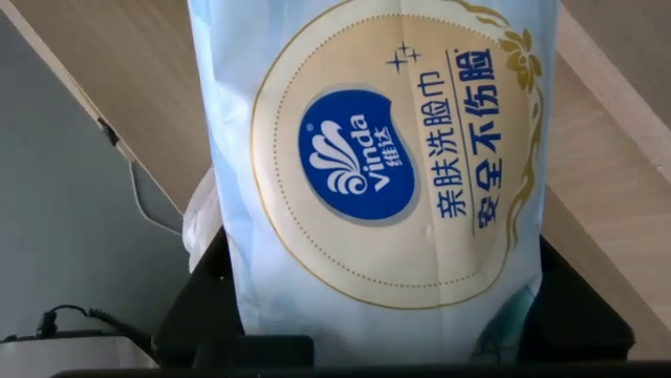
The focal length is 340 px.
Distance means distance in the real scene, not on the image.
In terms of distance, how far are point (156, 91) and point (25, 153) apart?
0.729 meters

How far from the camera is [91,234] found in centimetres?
89.9

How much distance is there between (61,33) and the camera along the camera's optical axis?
410 mm

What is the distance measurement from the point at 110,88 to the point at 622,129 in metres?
0.559

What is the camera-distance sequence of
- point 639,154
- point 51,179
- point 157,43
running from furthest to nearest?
point 51,179 → point 157,43 → point 639,154

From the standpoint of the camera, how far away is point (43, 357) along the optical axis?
0.777 metres

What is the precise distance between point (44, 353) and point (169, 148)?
28.61 inches

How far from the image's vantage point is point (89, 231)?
0.898 meters

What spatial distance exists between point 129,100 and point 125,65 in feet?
0.153

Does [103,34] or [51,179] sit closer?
[103,34]

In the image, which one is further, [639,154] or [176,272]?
[176,272]

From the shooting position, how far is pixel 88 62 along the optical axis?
41.2 cm

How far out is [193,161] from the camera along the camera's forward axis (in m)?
0.423

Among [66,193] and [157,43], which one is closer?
[157,43]

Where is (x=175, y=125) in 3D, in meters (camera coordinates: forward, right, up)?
(0.424, -0.196, 0.076)

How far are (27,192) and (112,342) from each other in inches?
17.21

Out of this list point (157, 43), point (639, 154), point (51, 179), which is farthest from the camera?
point (51, 179)

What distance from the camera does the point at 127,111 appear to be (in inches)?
16.20

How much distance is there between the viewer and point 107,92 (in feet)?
1.343

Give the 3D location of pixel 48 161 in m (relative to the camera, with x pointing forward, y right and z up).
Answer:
(0.890, -0.745, 0.066)

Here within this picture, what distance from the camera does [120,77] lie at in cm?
41.9

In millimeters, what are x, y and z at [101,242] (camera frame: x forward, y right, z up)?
(903, -617, -146)

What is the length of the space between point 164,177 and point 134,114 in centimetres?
8.5
